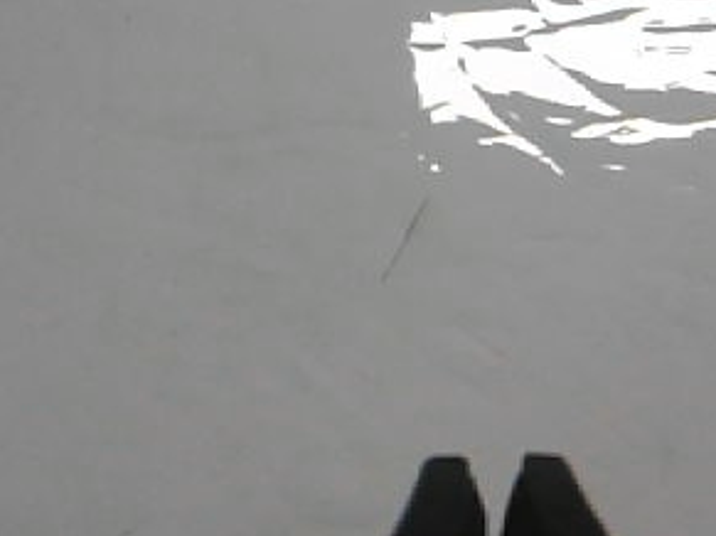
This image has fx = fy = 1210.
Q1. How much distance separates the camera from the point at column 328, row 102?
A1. ~9.1 inches.

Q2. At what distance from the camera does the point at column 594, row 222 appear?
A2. ~8.6 inches.

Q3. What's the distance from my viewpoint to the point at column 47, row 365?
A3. ~8.5 inches.

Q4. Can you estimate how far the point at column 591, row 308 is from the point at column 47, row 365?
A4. ~3.7 inches.

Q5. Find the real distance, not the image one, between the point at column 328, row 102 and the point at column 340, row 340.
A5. ~1.8 inches.

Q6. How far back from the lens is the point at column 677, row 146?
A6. ~8.7 inches.

